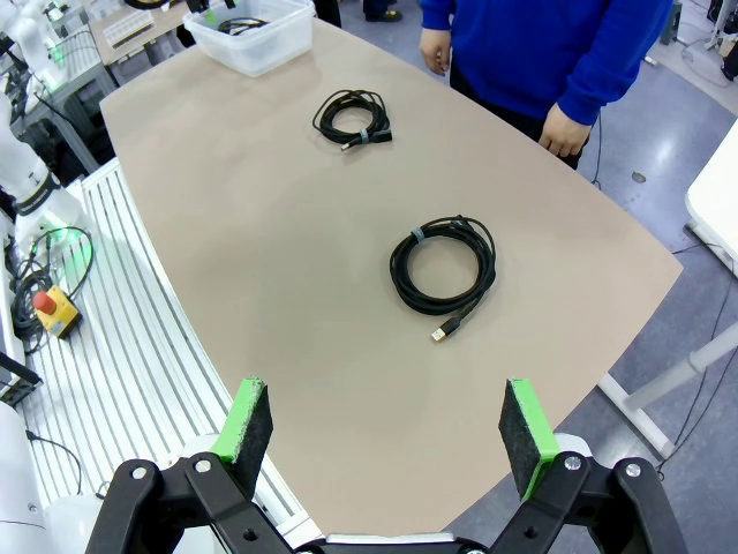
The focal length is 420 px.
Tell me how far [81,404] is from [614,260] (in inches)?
36.28

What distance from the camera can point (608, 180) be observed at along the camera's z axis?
1.745 meters

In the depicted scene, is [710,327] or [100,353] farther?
[710,327]

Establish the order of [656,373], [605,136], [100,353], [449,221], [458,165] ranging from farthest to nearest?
[605,136]
[656,373]
[100,353]
[458,165]
[449,221]

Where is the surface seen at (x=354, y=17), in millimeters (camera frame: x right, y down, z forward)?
(-140, -2044, 2761)

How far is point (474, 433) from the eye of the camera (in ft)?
1.385

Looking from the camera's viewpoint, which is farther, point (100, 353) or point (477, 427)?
point (100, 353)

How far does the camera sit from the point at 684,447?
1093 mm

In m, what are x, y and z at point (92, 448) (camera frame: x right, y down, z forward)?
(-0.491, 0.291, 0.571)

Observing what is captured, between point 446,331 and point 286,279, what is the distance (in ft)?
0.714

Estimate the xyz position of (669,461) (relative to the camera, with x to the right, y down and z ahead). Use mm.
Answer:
(1029, 618, 1081)

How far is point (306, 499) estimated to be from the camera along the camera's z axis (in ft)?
1.308

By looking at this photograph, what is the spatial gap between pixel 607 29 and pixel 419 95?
37.5 centimetres

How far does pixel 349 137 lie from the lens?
2.141 feet

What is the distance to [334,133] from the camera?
66.0 centimetres

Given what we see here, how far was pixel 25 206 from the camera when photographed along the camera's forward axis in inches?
27.83

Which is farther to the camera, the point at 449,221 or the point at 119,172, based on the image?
the point at 119,172

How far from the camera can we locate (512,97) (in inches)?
31.66

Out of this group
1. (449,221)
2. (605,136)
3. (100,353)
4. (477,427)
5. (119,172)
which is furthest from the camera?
(605,136)

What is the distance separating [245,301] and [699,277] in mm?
1846

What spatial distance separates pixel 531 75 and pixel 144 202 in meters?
0.771

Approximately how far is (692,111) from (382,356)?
2.894 metres

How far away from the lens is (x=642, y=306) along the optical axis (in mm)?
475
